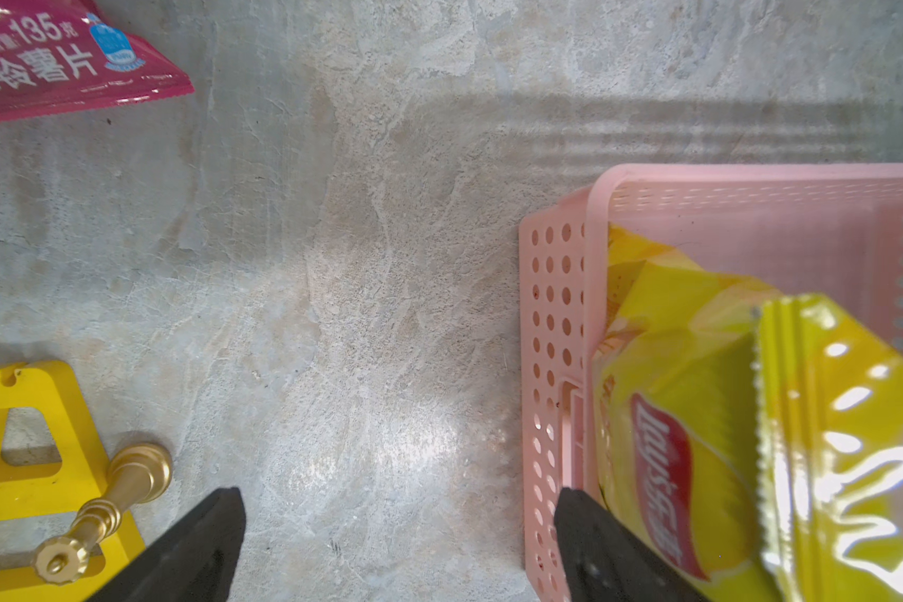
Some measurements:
- required lateral move for the yellow chip bag at x=670, y=431: Right.
- fingertip-to-magenta chip bag at x=15, y=50 lateral offset: Left 13.7 cm.
- fingertip-nearest of the pink basket at x=818, y=228, the brass knob at x=142, y=464: The brass knob.
